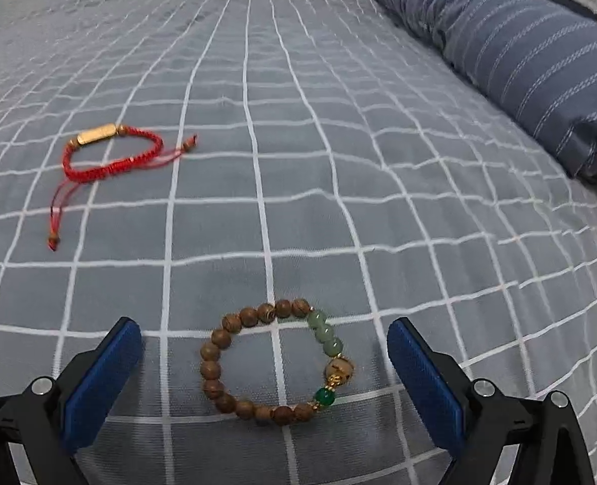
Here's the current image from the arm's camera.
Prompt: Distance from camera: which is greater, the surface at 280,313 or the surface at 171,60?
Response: surface at 171,60

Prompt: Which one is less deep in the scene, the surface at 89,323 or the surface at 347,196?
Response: surface at 89,323

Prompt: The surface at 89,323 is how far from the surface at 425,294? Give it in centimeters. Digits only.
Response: 16.7

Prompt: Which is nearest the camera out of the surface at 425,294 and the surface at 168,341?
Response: surface at 168,341

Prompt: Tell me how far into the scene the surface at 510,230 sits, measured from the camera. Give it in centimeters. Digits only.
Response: 19.9

